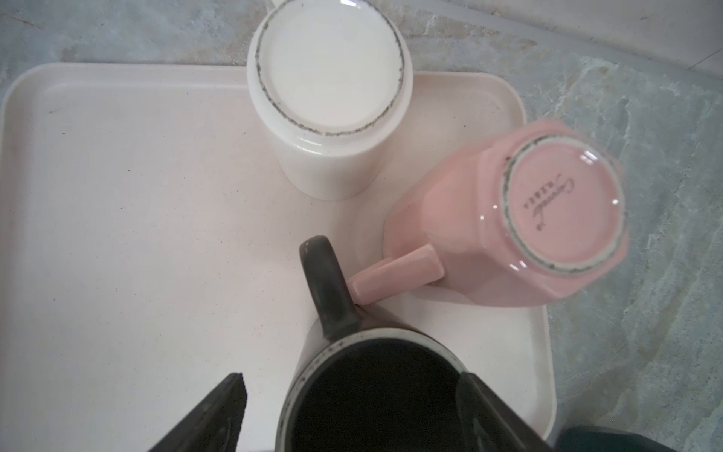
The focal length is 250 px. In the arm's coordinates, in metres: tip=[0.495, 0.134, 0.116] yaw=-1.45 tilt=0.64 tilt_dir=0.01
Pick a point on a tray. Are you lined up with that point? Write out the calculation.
Tray: pixel (156, 220)
Going straight down, the gripper lands at: (341, 335)
Offset right in the image ≈ -0.142 m
Offset up in the image ≈ 0.080 m
Image right, in the arm's axes = (cos(yaw), sin(yaw)) = (cos(-1.45), sin(-1.45)) = (0.121, -0.993)
Image up, in the arm's axes = (-sin(yaw), cos(yaw)) = (0.993, 0.121)
Move = offset right · image right + offset up · image up = -0.142 · (0.121, -0.993) + 0.080 · (0.993, 0.121) = (0.062, 0.151) m
Target = tip + move = (0.495, 0.134) + (0.062, 0.151) = (0.557, 0.285) m
Distance to move = √(0.062² + 0.151²) = 0.163 m
Lined up (within 0.02 m)? 0.163 ≥ 0.02, so no
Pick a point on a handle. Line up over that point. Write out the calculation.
Handle: pixel (392, 277)
Going straight down, the gripper lands at: (341, 335)
Offset right in the image ≈ 0.020 m
Offset up in the image ≈ 0.038 m
Image right, in the arm's axes = (cos(yaw), sin(yaw)) = (cos(-1.45), sin(-1.45)) = (0.121, -0.993)
Image up, in the arm's axes = (-sin(yaw), cos(yaw)) = (0.993, 0.121)
Move = offset right · image right + offset up · image up = 0.020 · (0.121, -0.993) + 0.038 · (0.993, 0.121) = (0.040, -0.015) m
Target = tip + move = (0.495, 0.134) + (0.040, -0.015) = (0.535, 0.119) m
Distance to move = √(0.040² + (-0.015)²) = 0.043 m
Lined up already (within 0.02 m)? 0.043 ≥ 0.02, so no
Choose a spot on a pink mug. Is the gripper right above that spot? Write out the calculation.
Pink mug: pixel (508, 228)
Going straight down, the gripper lands at: (341, 335)
Offset right in the image ≈ 0.052 m
Offset up in the image ≈ 0.052 m
Image right, in the arm's axes = (cos(yaw), sin(yaw)) = (cos(-1.45), sin(-1.45)) = (0.121, -0.993)
Image up, in the arm's axes = (-sin(yaw), cos(yaw)) = (0.993, 0.121)
Move = offset right · image right + offset up · image up = 0.052 · (0.121, -0.993) + 0.052 · (0.993, 0.121) = (0.058, -0.045) m
Target = tip + move = (0.495, 0.134) + (0.058, -0.045) = (0.553, 0.089) m
Distance to move = √(0.058² + (-0.045)²) = 0.073 m
Lined up (within 0.02 m)? 0.073 ≥ 0.02, so no
